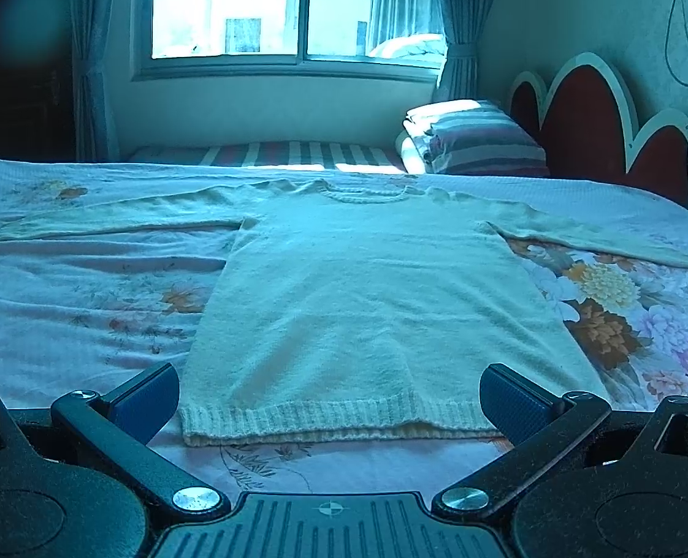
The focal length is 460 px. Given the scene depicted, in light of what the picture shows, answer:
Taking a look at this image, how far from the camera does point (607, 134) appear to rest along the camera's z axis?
141.6cm

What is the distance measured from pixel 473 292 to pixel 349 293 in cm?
13.7

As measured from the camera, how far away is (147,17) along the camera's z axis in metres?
1.92

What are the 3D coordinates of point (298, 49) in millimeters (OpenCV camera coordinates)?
(-224, -1142, 2092)

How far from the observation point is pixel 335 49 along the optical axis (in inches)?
85.60

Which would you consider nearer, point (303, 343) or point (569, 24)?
point (303, 343)

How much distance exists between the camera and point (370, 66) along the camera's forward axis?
2.13 metres

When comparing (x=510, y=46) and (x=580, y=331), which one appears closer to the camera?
(x=580, y=331)

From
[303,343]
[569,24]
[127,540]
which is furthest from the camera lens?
[569,24]

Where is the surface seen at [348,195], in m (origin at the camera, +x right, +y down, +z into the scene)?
(0.008, -0.137, 0.753)

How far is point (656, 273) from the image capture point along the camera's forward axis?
0.56 meters

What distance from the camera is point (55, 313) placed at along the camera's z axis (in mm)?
408

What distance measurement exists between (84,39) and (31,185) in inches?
60.33

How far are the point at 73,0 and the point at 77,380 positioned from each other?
7.119 ft

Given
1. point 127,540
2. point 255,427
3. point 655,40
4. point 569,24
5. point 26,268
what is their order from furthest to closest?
point 569,24
point 655,40
point 26,268
point 255,427
point 127,540

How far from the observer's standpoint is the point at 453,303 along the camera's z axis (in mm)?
475

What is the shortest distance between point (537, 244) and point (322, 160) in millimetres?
1512

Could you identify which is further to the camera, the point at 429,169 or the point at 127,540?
the point at 429,169

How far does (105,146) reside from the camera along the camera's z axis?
1.99 metres

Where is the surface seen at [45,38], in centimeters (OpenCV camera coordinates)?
(-156.3, -124.7, 179.3)

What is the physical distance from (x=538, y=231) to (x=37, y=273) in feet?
2.31

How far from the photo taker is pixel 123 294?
17.88 inches

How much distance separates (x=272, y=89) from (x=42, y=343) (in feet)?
6.65
